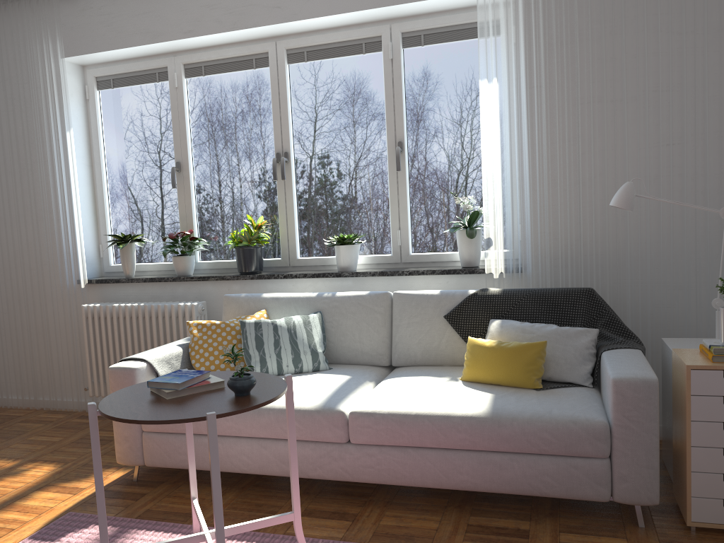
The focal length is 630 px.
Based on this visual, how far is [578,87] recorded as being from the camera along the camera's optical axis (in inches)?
128

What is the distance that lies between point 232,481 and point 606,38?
2913 millimetres

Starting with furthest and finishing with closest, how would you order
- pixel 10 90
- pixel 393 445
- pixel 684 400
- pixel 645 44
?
pixel 10 90
pixel 645 44
pixel 393 445
pixel 684 400

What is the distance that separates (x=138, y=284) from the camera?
168 inches

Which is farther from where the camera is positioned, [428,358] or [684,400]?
[428,358]

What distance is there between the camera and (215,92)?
4.23 meters

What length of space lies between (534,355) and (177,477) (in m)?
1.85

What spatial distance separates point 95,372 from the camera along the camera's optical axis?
4177mm

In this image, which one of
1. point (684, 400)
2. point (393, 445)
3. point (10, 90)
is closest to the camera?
point (684, 400)

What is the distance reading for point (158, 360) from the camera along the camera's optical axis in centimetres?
312

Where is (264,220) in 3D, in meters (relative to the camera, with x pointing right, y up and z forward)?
(-0.65, 0.42, 4.22)

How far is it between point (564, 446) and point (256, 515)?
131cm

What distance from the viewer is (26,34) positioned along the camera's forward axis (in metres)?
4.22

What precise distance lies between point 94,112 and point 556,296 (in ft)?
11.3

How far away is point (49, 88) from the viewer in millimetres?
4211

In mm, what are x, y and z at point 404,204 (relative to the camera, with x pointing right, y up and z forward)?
(265, 482, 3883)

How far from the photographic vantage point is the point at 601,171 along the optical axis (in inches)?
128

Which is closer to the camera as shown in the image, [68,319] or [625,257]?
[625,257]

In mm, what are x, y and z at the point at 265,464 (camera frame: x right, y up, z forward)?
(-432, -817, 2807)

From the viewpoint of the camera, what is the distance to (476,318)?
10.5 feet

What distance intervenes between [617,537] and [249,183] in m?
3.01

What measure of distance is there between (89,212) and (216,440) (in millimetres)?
3232
